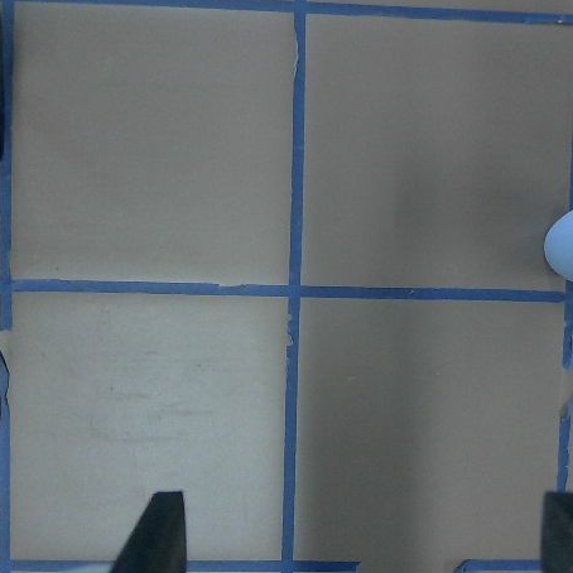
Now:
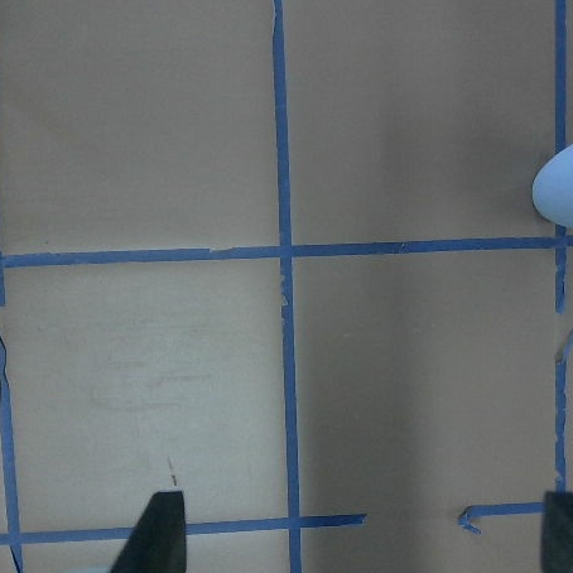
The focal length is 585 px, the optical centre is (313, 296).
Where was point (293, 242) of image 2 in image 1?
[302, 283]
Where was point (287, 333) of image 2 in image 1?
[291, 373]
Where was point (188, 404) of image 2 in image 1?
[187, 439]
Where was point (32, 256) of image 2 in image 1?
[41, 282]
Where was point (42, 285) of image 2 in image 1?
[49, 312]
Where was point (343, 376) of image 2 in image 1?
[345, 420]
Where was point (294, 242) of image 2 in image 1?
[303, 283]
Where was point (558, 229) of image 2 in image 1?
[568, 284]
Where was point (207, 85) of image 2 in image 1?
[227, 123]
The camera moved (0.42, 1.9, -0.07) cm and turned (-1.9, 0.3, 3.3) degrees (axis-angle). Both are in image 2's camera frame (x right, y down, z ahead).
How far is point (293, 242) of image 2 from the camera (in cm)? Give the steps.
In image 1: (302, 283)
Lens distortion: small
With the camera's turn undone = (302, 283) rotated by (1.9, -0.3, -3.3) degrees = (298, 264)
Disparity in y = 264 - 242 = 22 px
Pixels from centre = 264 - 296 = -32 px
Depth = (focal length * move down - pixels from centre * move ahead) / disparity = (585 * 1.9 - (-32) * (-0.07)) / 22 = (1111.5 - 2.24) / 22 = 1109.26 / 22 = 50.4 cm
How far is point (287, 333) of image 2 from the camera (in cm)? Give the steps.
In image 1: (291, 373)
Lens distortion: small
With the camera's turn undone = (291, 373) rotated by (1.9, -0.3, -3.3) degrees = (292, 355)
Disparity in y = 355 - 333 = 22 px
Pixels from centre = 355 - 296 = 59 px
Depth = (focal length * move down - pixels from centre * move ahead) / disparity = (585 * 1.9 - 59 * (-0.07)) / 22 = (1111.5 - (-4.13)) / 22 = 1115.63 / 22 = 50.7 cm
